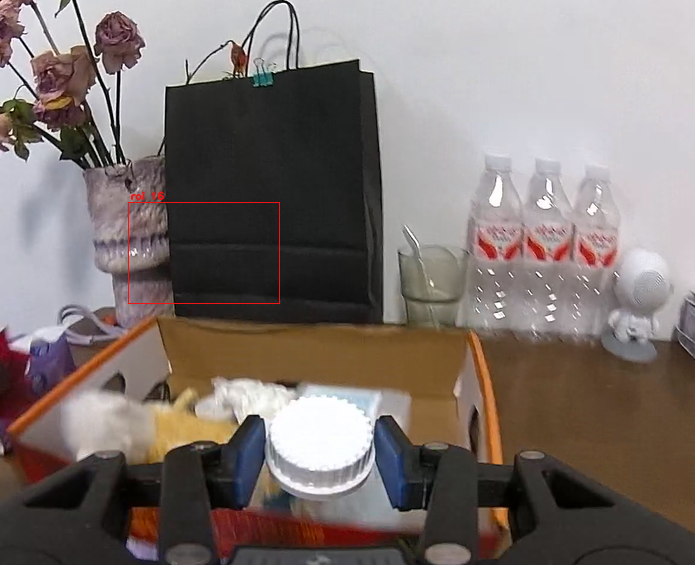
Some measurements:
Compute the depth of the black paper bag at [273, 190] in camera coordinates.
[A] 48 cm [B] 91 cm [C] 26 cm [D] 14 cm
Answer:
A
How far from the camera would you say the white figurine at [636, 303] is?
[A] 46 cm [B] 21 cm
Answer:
A
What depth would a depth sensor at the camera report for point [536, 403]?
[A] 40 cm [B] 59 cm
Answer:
A
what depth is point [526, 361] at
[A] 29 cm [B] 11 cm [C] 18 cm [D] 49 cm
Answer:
D
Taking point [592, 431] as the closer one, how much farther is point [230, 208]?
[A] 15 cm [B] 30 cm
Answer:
A
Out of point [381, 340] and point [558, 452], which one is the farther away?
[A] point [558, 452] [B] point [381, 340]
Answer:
B
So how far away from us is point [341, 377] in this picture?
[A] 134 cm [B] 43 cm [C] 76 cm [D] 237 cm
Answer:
B
